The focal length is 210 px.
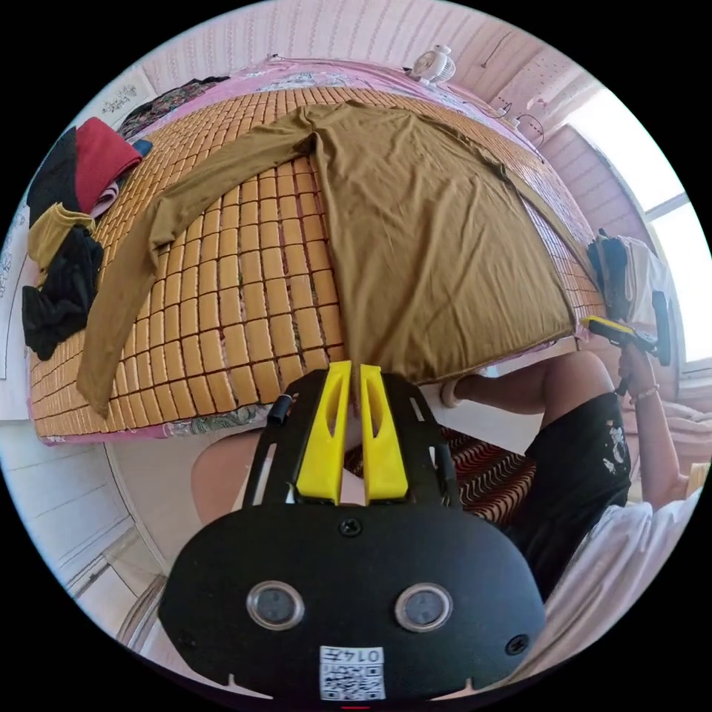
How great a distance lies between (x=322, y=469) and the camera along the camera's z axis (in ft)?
0.215

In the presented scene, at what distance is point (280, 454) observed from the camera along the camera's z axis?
0.225 feet

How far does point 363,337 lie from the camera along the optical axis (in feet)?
0.595

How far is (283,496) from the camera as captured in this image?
0.056 m

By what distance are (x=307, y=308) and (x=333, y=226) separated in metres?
0.094

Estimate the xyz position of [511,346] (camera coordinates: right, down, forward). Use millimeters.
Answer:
(192, -21, 222)

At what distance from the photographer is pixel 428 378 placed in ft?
0.649

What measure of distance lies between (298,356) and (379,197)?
0.666 feet

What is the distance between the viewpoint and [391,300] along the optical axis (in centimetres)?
18.9

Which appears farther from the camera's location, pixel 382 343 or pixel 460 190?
pixel 460 190

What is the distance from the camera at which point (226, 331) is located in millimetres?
157

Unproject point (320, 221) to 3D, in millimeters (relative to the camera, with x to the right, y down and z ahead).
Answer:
(-40, -146, 185)

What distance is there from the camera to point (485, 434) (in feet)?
2.689

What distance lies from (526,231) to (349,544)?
462mm

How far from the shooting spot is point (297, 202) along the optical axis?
0.596 ft

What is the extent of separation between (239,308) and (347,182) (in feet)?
0.626

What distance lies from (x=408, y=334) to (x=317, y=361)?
0.086m

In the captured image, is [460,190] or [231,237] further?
[460,190]

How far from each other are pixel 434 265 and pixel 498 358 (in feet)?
0.435

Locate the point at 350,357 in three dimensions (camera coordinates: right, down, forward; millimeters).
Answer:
(-7, -6, 178)

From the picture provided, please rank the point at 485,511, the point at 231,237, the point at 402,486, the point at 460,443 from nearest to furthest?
1. the point at 402,486
2. the point at 231,237
3. the point at 485,511
4. the point at 460,443

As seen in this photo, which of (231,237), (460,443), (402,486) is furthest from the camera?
(460,443)
